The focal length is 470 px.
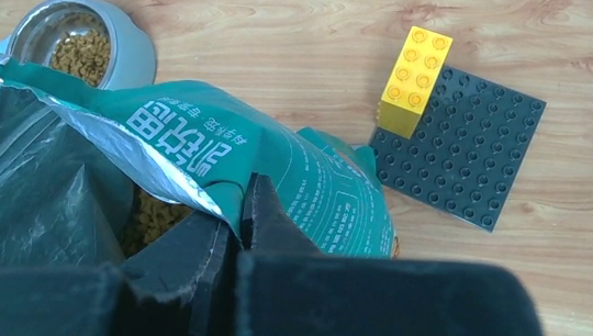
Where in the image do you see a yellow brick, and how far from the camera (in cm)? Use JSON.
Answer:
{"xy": [416, 79], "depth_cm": 35.7}

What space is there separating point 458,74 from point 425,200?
4.85 inches

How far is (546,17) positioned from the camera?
1.487 feet

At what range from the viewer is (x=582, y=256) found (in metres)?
0.430

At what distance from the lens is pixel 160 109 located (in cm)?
13.4

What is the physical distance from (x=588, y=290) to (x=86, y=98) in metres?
0.444

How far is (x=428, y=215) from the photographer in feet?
1.479

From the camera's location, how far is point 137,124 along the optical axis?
12.6 centimetres

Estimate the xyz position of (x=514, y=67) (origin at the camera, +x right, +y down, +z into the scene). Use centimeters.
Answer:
(20.4, -9.5, 45.3)

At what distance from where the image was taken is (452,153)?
0.442m

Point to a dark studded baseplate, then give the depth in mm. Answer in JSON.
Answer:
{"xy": [462, 148], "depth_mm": 444}

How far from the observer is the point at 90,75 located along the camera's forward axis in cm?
48.5

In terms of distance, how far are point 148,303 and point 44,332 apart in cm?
1.3

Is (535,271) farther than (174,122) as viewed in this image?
Yes

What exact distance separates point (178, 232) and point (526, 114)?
0.417 m

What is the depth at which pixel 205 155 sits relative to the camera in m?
0.128

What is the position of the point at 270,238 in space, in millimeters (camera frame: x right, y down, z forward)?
(-5, 13, 92)

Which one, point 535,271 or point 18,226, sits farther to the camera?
point 535,271

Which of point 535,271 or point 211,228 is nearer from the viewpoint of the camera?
point 211,228
